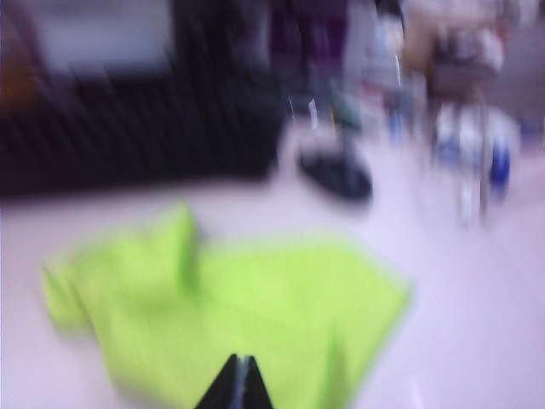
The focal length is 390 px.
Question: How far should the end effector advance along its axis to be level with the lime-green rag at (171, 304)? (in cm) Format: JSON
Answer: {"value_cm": 13.3}

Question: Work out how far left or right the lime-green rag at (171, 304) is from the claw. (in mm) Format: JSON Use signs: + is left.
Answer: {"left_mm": 66}

